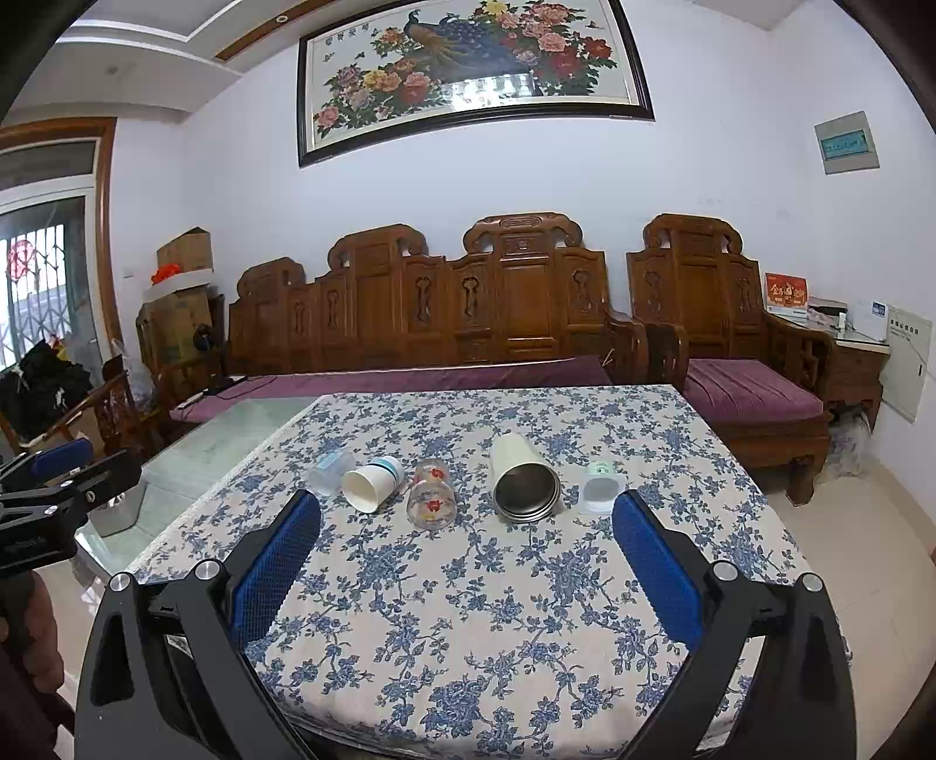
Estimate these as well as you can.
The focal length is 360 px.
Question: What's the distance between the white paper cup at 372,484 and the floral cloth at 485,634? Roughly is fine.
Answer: That's roughly 27 centimeters.

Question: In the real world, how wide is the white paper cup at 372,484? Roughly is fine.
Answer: 6 centimeters wide.

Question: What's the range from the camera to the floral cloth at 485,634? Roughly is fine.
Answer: Close to 31 centimeters.

